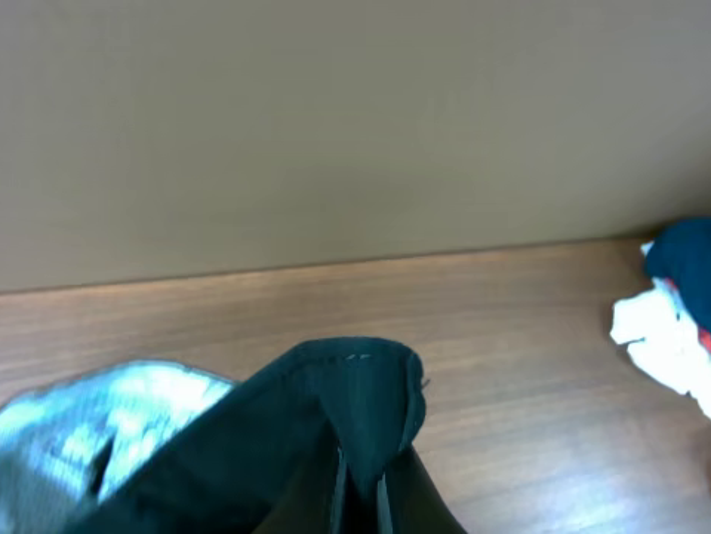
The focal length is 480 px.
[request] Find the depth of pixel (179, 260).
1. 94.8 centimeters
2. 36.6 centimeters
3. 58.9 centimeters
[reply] 3
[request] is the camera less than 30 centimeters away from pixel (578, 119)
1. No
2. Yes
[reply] 1
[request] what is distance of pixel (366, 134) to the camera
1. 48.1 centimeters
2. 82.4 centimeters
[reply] 1
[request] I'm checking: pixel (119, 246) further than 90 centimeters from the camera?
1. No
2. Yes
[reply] 1
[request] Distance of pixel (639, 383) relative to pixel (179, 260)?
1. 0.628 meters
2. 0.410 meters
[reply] 1
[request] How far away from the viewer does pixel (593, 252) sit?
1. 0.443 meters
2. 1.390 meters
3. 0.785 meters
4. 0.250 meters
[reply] 3
